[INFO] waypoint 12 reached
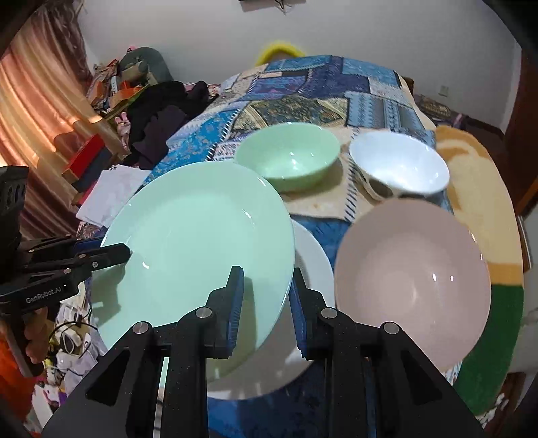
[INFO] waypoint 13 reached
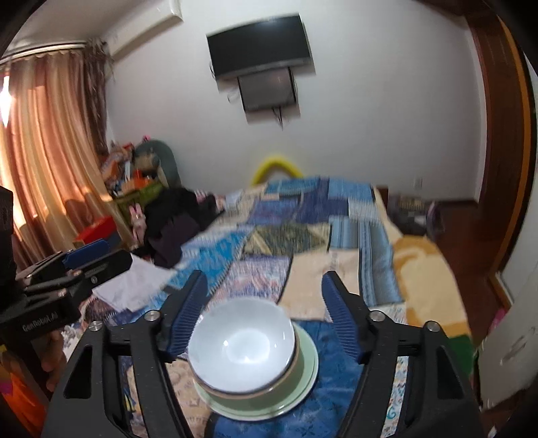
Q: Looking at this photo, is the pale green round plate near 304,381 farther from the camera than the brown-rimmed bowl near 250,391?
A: yep
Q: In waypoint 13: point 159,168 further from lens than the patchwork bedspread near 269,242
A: yep
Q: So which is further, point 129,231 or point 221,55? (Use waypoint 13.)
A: point 129,231
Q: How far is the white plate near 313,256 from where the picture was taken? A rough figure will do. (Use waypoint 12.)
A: roughly 18 cm
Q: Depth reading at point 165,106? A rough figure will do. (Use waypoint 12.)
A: roughly 63 cm
